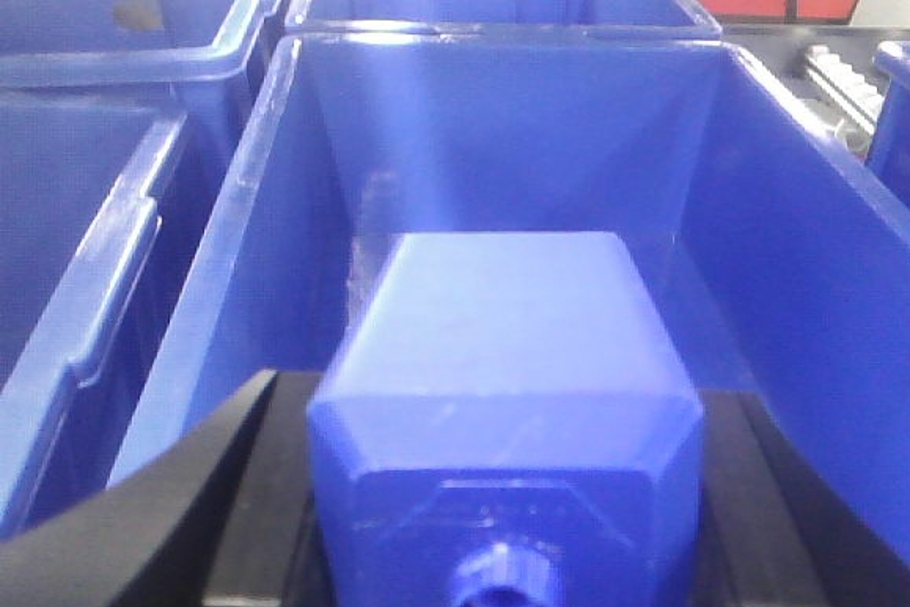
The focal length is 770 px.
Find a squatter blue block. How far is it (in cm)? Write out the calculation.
Location: (508, 412)
Edges: (313, 456), (698, 456)
Size in pixels = 698 - 313 = 385 px
Physical size: about 4.2 cm
Distance = focal length * physical size / size in pixels = 770 * 4.2 / 385 = 8.4 cm
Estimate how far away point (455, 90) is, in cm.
59.2
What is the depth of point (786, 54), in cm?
103.3
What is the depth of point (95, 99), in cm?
45.4
